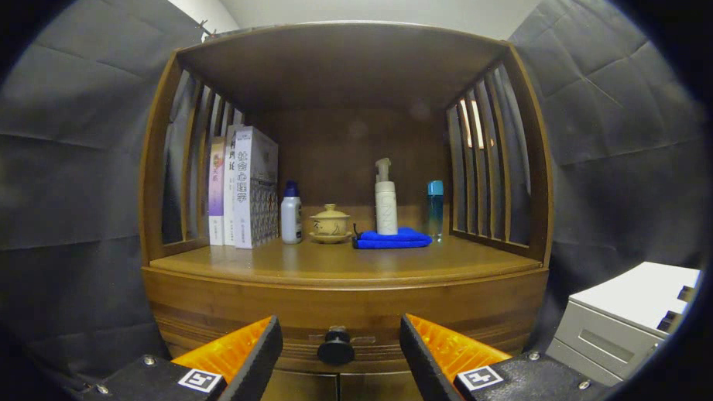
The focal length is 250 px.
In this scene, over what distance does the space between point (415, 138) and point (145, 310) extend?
1.10 metres

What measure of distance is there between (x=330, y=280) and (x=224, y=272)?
0.13 meters

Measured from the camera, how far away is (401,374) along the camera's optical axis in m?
0.24

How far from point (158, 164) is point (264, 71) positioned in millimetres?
259

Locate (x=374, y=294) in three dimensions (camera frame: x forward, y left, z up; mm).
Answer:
(246, -20, -111)

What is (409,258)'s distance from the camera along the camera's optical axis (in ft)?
1.17

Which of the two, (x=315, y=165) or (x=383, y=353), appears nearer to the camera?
(x=383, y=353)

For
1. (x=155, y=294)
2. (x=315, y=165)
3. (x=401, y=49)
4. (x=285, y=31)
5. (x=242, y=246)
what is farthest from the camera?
(x=315, y=165)

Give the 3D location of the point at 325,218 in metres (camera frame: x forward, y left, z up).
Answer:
(0.486, 0.060, -0.040)

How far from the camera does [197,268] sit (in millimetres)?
263

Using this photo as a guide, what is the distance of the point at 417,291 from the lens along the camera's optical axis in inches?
9.73

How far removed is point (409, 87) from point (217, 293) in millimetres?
538

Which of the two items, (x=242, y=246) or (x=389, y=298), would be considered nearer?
(x=389, y=298)

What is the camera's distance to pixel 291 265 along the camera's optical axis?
1.030ft

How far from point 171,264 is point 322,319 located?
0.713 ft

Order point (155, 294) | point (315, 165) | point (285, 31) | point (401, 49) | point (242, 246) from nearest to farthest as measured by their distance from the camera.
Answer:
1. point (155, 294)
2. point (285, 31)
3. point (401, 49)
4. point (242, 246)
5. point (315, 165)

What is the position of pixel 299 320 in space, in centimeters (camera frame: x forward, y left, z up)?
(24.1, 6.0, -15.0)

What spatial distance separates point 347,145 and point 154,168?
44.7 cm

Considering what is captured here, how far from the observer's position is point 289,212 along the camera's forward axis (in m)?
0.48

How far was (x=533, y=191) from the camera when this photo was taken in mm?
288

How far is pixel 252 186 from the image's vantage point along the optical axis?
16.96 inches

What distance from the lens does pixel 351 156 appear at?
617 mm
